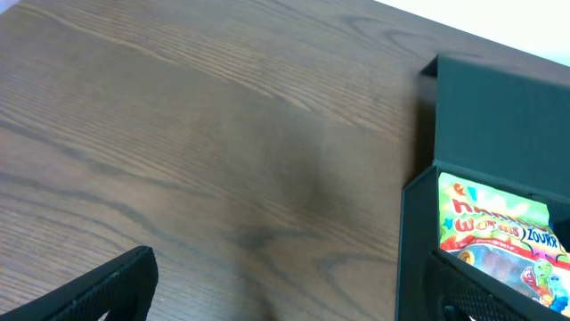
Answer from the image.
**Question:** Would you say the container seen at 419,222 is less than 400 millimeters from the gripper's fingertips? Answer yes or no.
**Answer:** Yes.

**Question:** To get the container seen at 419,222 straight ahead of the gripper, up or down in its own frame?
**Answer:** Down.

